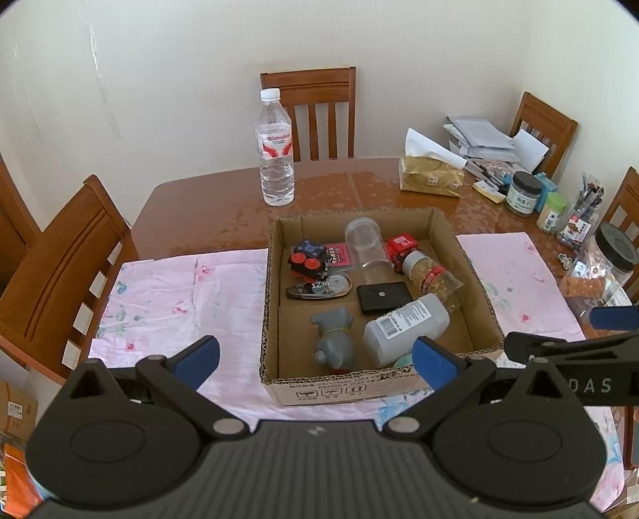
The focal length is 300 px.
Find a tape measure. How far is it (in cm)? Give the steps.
Location: (320, 288)
Edges: (292, 299), (349, 281)
Span in the image = sqrt((349 - 292)^2 + (299 - 281)^2) = 60 px
True span: about 7.9 cm
Depth = focal length * true span / span in the image = 300 * 7.9 / 60 = 39.5 cm
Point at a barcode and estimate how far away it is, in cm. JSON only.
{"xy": [387, 327], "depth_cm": 28.5}
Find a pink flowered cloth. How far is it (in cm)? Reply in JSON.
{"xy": [180, 296], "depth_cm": 41.4}
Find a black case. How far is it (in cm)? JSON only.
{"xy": [383, 296], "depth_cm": 37.1}
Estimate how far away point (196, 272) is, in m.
0.444
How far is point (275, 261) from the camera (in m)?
0.383
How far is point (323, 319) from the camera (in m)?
0.316
